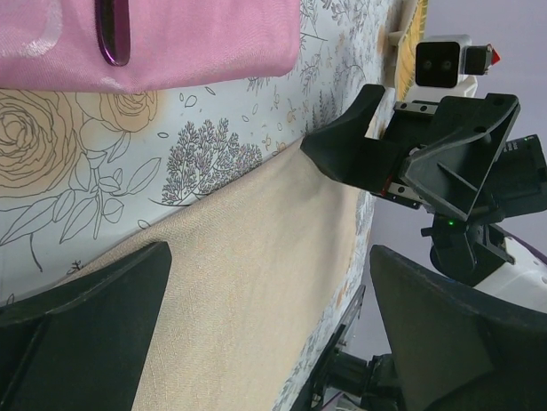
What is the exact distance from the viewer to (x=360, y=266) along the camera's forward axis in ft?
2.477

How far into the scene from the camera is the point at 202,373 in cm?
20.7

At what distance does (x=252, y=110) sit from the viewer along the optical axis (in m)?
0.203

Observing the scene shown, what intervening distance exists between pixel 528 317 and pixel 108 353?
0.104 m

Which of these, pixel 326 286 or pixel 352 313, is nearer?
pixel 326 286

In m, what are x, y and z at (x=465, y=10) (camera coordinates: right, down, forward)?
(0.376, -0.381, 0.680)

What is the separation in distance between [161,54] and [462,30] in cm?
75.6

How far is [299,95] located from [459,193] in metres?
0.140

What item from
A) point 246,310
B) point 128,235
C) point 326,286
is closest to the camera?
point 128,235

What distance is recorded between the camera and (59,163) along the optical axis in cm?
10.4

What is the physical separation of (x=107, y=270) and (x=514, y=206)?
0.367 m

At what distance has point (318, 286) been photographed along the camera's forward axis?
1.414 ft

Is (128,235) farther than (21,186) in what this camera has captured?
Yes

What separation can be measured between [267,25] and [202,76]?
0.046 metres

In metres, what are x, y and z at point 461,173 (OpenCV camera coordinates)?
(0.142, -0.024, 0.262)

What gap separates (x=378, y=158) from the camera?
1.066 feet

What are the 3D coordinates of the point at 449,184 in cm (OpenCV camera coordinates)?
(13.0, -1.5, 25.7)

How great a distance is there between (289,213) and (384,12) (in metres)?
0.352

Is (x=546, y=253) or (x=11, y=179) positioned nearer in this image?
(x=11, y=179)

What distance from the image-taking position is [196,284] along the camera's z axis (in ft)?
0.600

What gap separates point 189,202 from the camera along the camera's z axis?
16.5 centimetres

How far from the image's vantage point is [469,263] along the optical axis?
0.358 metres

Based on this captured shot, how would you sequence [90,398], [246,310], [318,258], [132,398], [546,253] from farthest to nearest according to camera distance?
1. [546,253]
2. [318,258]
3. [246,310]
4. [132,398]
5. [90,398]
